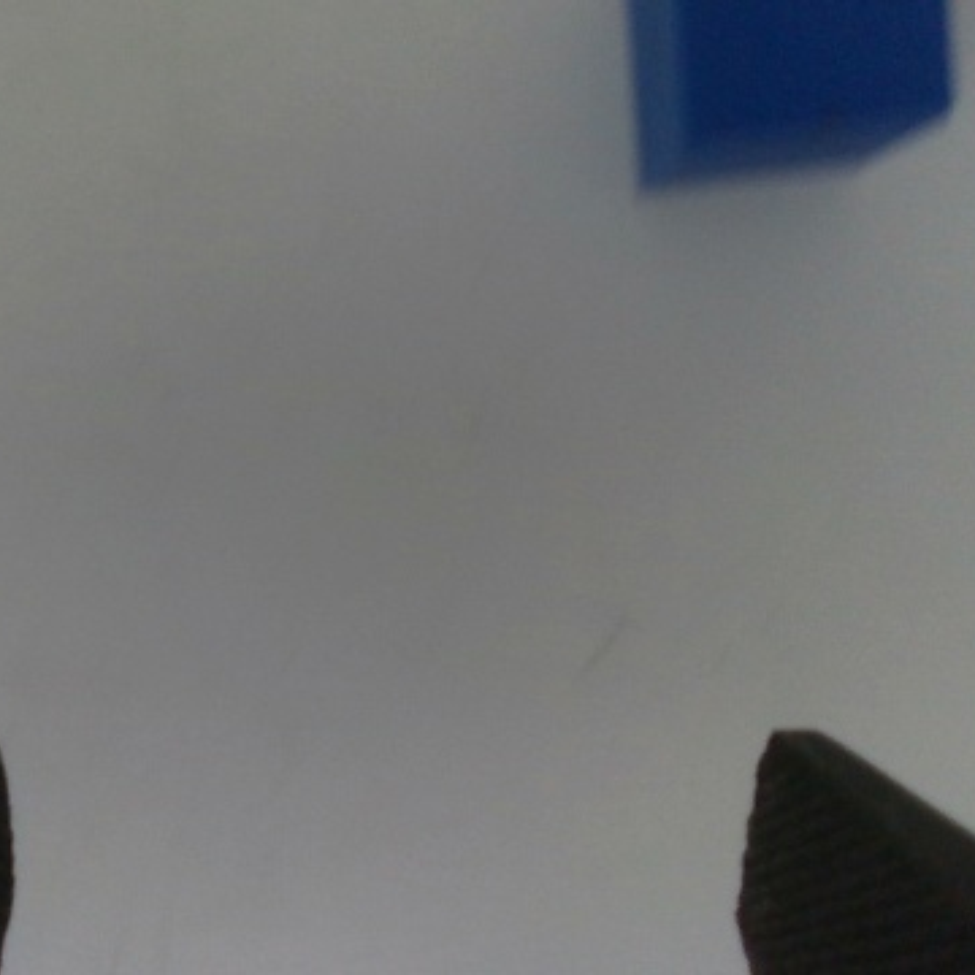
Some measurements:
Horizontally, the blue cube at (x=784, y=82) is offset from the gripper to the right.
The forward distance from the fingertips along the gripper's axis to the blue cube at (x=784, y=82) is 5.6 in.
